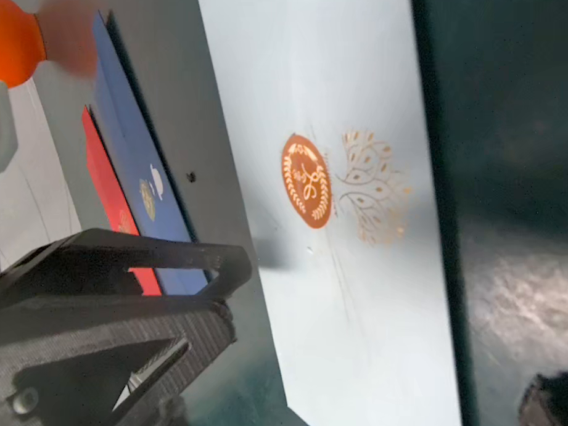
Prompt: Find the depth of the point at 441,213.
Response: 0.098 m from the camera.

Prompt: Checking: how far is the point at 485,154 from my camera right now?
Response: The point at 485,154 sits about 0.083 m away.

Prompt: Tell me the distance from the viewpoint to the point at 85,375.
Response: Maybe 0.154 m.

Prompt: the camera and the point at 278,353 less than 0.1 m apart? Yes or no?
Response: no

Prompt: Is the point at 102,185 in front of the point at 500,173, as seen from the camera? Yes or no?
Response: no

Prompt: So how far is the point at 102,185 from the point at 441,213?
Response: roughly 0.412 m

